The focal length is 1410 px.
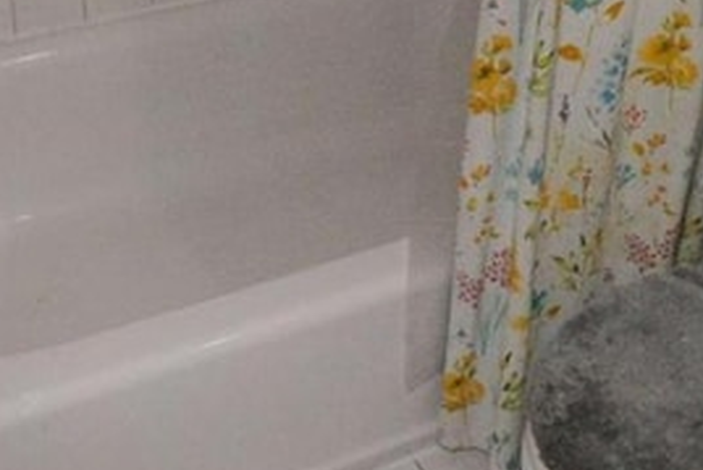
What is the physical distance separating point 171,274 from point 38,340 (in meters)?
0.23

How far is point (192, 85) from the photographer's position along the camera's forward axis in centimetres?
219

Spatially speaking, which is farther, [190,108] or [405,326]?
[190,108]

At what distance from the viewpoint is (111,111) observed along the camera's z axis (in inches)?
84.6

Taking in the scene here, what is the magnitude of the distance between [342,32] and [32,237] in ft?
1.91

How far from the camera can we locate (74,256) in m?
2.16

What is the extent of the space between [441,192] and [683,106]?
0.32 m

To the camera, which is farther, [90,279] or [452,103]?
[90,279]

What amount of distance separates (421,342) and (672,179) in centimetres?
39

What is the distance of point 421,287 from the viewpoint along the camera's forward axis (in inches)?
70.5

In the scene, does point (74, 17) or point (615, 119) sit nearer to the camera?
point (615, 119)

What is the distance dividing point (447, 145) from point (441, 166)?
0.03m

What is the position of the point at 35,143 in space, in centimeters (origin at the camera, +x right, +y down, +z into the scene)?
(-47, -14, 211)

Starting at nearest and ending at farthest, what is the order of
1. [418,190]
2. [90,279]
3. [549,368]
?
[549,368]
[418,190]
[90,279]

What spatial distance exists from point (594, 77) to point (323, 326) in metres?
0.45

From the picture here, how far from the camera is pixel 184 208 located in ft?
7.38

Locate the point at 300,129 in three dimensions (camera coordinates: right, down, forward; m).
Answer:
(-0.08, -0.17, 2.34)

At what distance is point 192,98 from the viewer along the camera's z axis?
86.8 inches

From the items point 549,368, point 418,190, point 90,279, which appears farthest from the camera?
point 90,279

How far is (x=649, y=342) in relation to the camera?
1551 mm

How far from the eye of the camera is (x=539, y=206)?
1.67 m

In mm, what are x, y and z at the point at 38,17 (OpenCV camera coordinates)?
(-456, -316, 2041)

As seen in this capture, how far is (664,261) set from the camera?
1817 millimetres
